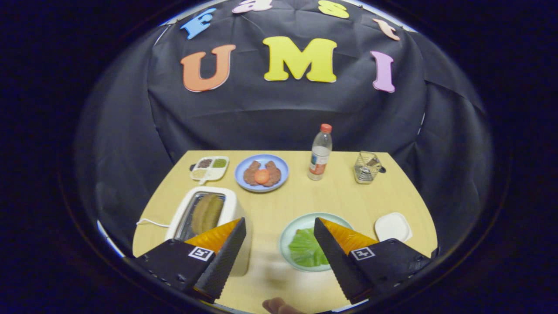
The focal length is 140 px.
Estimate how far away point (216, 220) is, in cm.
20.0
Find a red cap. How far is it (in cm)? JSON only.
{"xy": [326, 127], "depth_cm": 39.0}
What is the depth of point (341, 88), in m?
0.585
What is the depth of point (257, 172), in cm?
50.7
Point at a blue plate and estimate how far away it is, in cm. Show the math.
Location: (262, 158)
Endpoints: (235, 173), (288, 173)
Size in pixels = 288 - 235 = 53 px
Physical size ≈ 20.4 cm
Distance from the camera = focal length * physical size / size in pixels = 140 * 20.4 / 53 = 53.9 cm
